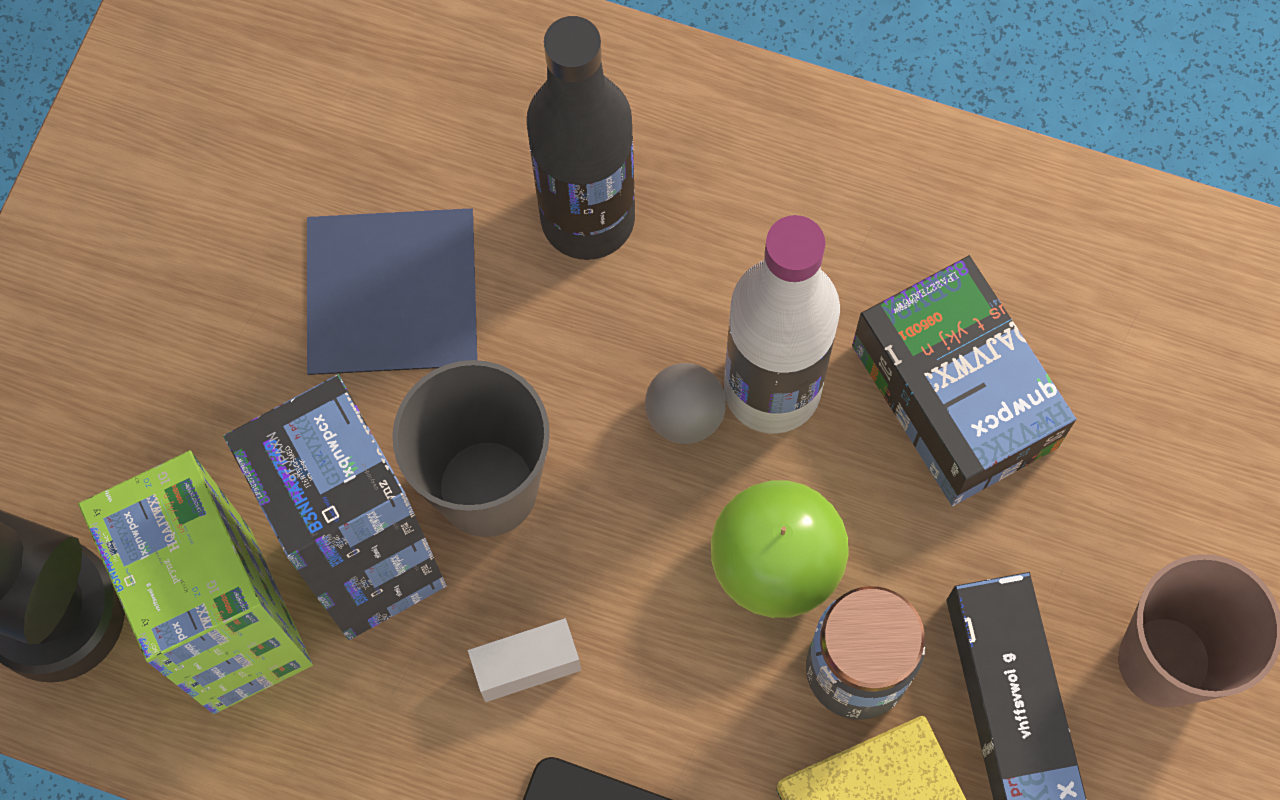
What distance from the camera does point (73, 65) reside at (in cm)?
133.0

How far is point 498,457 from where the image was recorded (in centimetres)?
124.1

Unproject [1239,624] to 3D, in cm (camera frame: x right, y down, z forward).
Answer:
(33.6, 12.6, 114.9)

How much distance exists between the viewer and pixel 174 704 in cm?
120.0

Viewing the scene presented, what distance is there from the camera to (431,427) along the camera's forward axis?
1188 mm

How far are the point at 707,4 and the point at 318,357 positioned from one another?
121.3cm

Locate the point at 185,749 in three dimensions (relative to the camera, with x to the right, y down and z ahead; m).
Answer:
(-0.264, 0.203, 1.192)

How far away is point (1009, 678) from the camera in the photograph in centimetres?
116.0

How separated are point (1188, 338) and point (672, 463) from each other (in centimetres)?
32.8

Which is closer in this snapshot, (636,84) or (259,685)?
(259,685)

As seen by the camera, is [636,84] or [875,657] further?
[636,84]

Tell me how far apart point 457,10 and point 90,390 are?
34.0 cm

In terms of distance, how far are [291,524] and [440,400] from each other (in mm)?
177

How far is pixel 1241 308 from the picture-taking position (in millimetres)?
1270

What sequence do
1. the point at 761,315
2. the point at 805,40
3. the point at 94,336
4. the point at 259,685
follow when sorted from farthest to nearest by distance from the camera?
the point at 805,40
the point at 94,336
the point at 259,685
the point at 761,315

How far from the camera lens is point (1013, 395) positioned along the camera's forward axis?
119.1 centimetres

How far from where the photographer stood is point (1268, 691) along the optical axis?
119.6 cm
